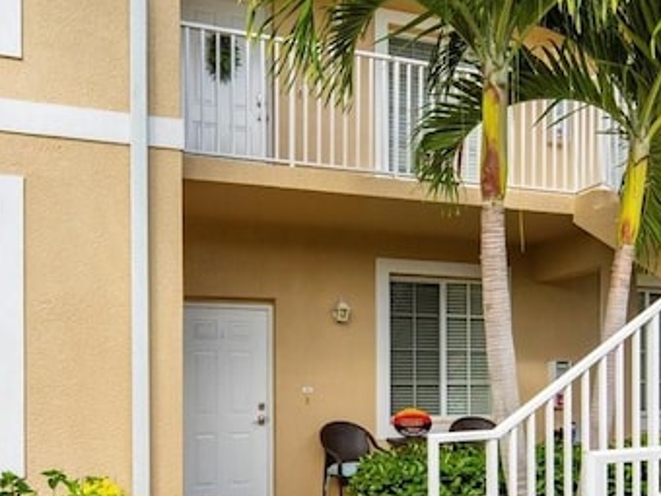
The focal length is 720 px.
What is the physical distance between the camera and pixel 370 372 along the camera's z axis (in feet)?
26.1

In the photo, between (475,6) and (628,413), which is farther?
(628,413)

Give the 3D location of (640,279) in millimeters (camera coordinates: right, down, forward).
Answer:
(3785, 390, 8765)

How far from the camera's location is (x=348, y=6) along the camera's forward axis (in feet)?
16.3

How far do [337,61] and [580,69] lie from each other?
1673 millimetres

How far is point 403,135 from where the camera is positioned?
774 cm

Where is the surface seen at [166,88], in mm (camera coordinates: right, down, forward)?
(-1140, -1097, 5168)

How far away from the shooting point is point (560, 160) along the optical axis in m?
7.64

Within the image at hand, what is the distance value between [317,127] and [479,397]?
12.4ft

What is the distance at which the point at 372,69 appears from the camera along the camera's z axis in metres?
7.29

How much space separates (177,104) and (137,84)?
325mm

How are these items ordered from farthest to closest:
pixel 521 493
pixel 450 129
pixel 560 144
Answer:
pixel 560 144 > pixel 450 129 > pixel 521 493

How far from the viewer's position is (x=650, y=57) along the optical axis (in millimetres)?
4645

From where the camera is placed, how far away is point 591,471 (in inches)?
108

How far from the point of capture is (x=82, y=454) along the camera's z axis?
460cm

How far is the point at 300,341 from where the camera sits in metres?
7.72

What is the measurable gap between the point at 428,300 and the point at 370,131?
2239mm

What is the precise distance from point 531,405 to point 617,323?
45.4 inches

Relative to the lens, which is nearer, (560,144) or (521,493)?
(521,493)

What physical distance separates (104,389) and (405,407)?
4226mm

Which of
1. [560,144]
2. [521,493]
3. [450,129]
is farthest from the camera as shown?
[560,144]

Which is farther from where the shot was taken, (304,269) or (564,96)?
(304,269)

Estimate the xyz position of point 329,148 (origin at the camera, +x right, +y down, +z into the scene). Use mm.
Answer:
(-6, -994, 7477)
